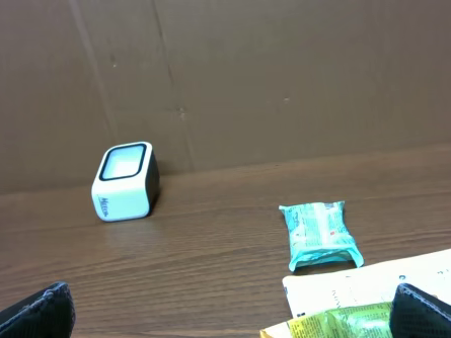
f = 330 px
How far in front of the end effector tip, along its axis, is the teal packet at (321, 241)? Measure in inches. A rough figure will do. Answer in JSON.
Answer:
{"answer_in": 9}
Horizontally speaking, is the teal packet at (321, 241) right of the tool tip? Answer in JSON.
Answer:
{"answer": true}
